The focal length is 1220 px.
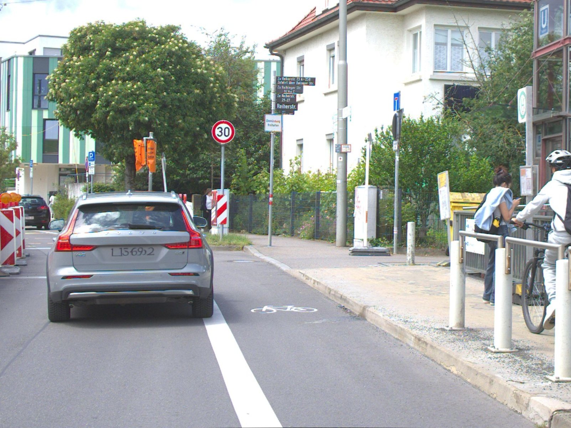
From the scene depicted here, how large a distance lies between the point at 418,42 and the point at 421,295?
25313 millimetres

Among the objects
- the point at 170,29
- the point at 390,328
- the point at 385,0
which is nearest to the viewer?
the point at 390,328

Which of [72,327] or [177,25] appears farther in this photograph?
[177,25]

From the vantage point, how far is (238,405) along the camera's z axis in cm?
851

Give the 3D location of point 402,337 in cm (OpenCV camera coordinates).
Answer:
(115, 120, 1197)

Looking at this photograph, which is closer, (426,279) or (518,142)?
(426,279)

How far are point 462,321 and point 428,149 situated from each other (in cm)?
1694

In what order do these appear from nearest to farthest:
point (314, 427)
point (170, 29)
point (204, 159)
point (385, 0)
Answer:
point (314, 427) < point (385, 0) < point (170, 29) < point (204, 159)

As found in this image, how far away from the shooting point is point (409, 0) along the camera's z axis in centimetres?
3835

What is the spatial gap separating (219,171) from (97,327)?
37.5 metres

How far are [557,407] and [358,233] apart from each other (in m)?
23.1

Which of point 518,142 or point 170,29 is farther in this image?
point 170,29

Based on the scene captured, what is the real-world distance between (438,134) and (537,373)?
1953cm

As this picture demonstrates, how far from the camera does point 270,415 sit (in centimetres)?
806

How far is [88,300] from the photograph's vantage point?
12851 millimetres

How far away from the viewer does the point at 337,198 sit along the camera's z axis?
36813 mm

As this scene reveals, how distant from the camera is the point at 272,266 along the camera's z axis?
74.0 ft

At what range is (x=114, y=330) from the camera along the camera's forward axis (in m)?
12.7

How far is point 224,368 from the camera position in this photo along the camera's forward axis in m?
10.1

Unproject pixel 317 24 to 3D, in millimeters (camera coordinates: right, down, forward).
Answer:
(1150, -6744, 43743)

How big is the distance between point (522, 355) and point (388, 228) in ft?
61.3

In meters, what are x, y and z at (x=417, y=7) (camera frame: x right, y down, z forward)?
(4.19, -6.51, 38.70)

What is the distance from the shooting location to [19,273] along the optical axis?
22.1 m
